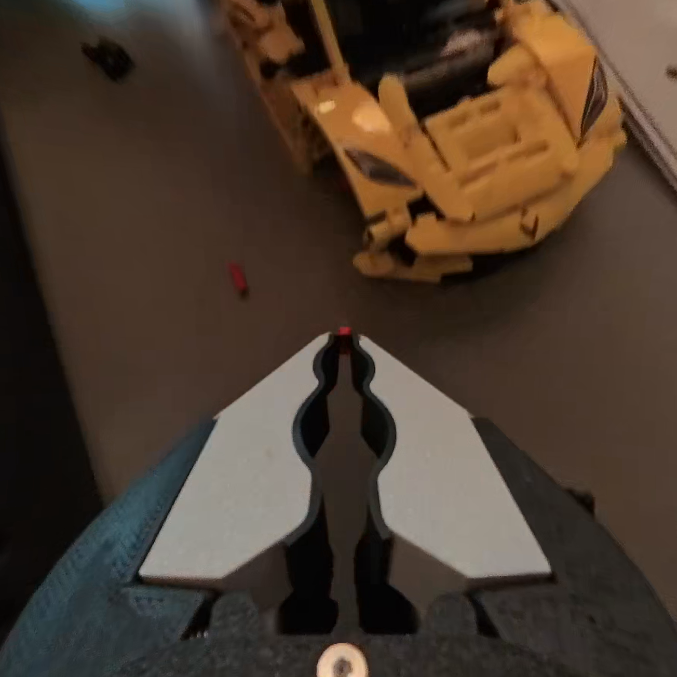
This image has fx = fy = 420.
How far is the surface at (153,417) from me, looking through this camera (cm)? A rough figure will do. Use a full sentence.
Measured from the camera, the surface at (153,417) is 17 cm away.

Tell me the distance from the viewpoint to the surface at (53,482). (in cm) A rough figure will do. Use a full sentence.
Measured from the camera, the surface at (53,482) is 15 cm away.

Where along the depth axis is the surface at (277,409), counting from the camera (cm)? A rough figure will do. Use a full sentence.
The distance from the camera to the surface at (277,409) is 10 cm.

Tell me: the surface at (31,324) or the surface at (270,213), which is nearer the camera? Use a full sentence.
From the camera's viewpoint, the closer of the surface at (31,324) and the surface at (270,213) is the surface at (31,324).

